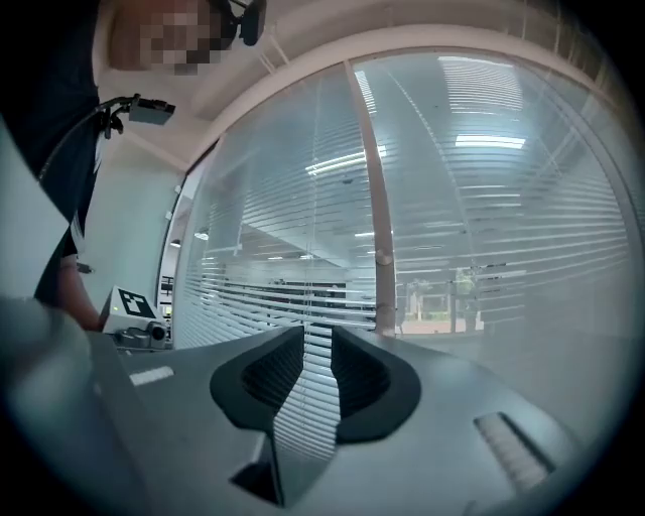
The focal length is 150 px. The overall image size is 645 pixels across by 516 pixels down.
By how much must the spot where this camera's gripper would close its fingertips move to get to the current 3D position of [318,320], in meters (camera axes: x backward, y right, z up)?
(-0.204, 0.004, -0.092)

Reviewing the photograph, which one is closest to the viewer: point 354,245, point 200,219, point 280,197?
point 354,245

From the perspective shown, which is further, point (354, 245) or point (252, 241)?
point (252, 241)

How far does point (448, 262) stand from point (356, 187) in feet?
0.82

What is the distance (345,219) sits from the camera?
1.093 ft

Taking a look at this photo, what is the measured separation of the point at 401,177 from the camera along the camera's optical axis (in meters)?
0.29

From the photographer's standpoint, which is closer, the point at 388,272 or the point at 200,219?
the point at 388,272

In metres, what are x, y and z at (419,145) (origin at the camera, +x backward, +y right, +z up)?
(-0.281, 0.238, 0.259)

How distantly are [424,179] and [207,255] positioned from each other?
790 millimetres

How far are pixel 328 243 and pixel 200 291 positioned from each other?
1.992ft

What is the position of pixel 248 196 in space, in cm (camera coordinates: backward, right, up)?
(-52.4, -27.2, 21.7)

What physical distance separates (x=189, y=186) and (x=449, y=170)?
6.954 feet

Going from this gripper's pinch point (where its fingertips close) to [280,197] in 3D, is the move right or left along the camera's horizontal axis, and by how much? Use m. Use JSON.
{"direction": "left", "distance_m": 0.115}

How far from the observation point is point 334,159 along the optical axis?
1.264 feet

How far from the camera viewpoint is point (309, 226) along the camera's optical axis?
372 millimetres

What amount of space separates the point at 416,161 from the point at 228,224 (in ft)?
2.11

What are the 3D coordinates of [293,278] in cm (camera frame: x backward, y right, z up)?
(-36.0, -6.4, -6.1)

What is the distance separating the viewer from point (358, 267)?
0.30 meters

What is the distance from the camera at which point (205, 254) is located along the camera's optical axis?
58.3cm

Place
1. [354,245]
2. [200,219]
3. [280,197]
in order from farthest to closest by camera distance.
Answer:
[200,219], [280,197], [354,245]

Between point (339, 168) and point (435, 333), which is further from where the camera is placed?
point (339, 168)

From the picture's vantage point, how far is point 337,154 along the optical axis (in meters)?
0.39

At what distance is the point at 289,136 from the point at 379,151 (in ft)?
1.29

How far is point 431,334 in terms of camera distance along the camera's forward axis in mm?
206

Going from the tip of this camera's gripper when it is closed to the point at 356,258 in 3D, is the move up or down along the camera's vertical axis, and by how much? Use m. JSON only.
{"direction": "up", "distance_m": 0.043}

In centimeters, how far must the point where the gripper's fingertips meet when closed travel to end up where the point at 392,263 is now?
20.4

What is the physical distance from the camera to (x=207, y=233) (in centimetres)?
61.6
